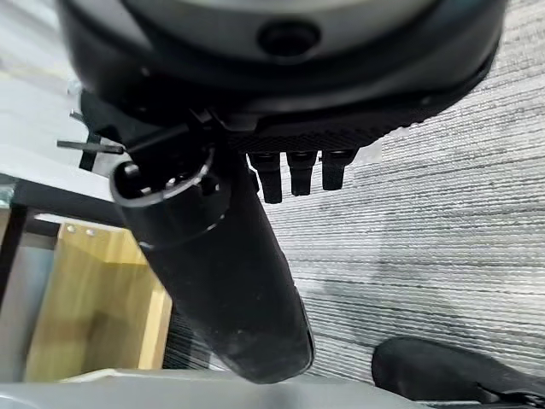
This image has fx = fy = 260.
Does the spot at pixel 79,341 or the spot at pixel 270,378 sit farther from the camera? The spot at pixel 79,341
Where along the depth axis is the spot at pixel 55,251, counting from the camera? 47.7 centimeters
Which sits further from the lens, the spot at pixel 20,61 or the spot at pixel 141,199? The spot at pixel 20,61
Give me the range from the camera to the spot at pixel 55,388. 9.7 centimeters
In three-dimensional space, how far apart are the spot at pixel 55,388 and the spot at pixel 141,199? 10.2 centimeters
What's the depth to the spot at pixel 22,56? 90.0 centimeters
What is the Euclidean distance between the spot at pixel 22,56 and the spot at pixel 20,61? 1.6 centimeters
